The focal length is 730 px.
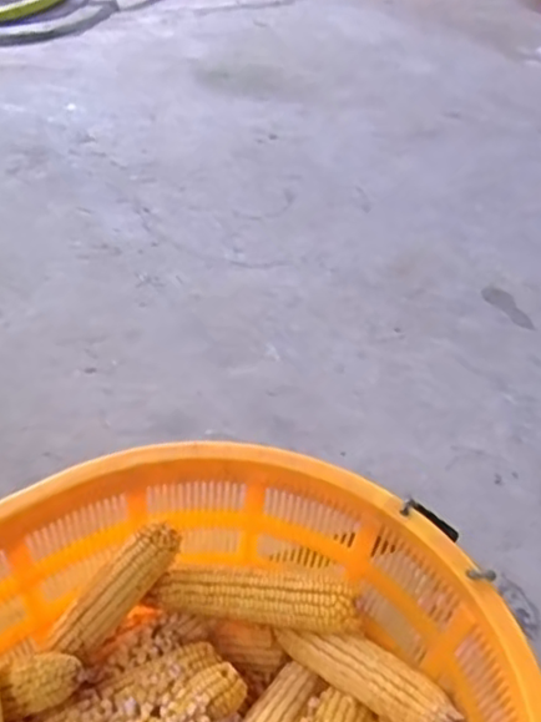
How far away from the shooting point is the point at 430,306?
1.371m

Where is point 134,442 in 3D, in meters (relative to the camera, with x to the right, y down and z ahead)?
(-0.195, 0.116, 1.048)

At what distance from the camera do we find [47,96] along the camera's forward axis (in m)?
1.950

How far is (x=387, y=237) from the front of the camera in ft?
5.198

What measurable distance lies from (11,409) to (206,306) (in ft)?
1.297

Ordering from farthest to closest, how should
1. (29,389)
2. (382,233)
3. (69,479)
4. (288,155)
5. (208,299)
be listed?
(288,155) > (382,233) > (208,299) > (29,389) > (69,479)

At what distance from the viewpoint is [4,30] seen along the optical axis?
2.282 m

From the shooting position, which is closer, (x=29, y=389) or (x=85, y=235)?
(x=29, y=389)

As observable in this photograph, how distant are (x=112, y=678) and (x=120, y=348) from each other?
0.670 m

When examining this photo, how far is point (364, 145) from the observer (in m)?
1.887

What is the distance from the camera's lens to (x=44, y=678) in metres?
0.568

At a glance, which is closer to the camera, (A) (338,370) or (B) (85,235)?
(A) (338,370)

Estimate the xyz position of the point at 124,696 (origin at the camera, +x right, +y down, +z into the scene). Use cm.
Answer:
(-12.0, 27.4, 59.3)

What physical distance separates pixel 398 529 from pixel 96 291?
876mm

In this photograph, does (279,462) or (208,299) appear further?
(208,299)

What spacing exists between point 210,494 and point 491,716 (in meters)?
0.290

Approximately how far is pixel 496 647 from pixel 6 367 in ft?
2.932

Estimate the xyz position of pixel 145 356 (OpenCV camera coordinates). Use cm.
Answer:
(-20.6, -0.8, 120.7)

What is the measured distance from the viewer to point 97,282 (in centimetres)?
134.8

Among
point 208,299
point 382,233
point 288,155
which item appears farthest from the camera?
point 288,155

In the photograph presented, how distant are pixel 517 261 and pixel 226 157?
2.384 ft

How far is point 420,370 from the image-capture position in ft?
4.032

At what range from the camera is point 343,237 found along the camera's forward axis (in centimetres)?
156.4
